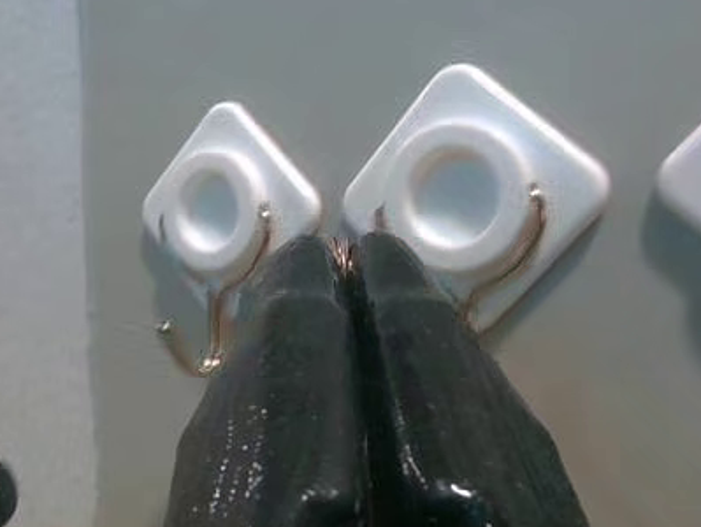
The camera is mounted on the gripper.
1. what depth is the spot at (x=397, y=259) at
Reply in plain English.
Depth: 90 mm.
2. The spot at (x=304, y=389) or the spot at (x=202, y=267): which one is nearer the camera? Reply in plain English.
The spot at (x=304, y=389) is closer.
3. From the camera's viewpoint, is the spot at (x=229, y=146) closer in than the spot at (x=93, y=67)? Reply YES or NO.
YES
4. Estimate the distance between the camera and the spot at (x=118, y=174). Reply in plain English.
Approximately 193 mm.
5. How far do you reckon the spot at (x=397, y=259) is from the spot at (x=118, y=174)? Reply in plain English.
About 127 mm apart.
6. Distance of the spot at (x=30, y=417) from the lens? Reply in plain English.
Roughly 214 mm.
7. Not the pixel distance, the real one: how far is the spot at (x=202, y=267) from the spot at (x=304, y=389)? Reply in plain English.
About 111 mm.
